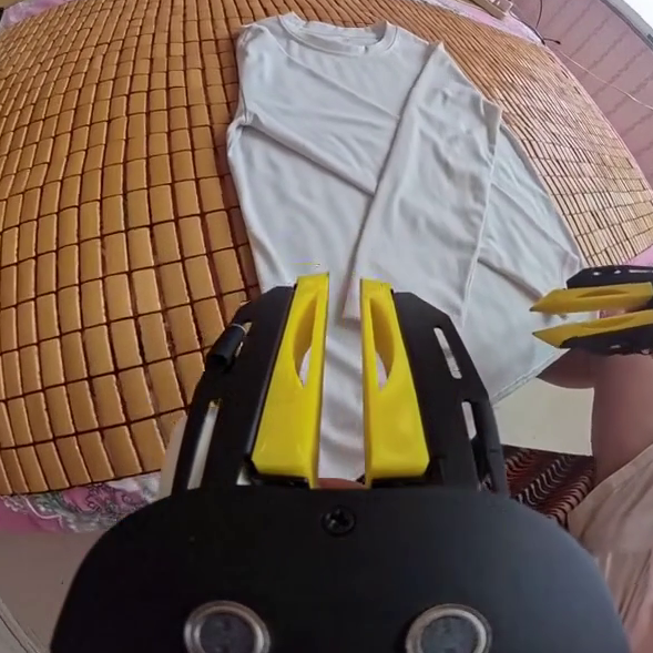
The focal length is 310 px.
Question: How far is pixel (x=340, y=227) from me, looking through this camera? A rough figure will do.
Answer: About 29 centimeters from the camera.

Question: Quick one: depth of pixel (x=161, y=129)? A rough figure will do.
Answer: Pixel (x=161, y=129) sits about 27 centimeters away.

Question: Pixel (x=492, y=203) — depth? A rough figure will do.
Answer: Roughly 36 centimeters from the viewpoint.

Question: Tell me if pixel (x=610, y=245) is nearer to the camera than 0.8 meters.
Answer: Yes

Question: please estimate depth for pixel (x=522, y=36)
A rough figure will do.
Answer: It's about 66 centimeters away.

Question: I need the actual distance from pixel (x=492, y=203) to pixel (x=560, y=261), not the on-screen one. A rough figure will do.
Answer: Somewhere around 14 centimeters.

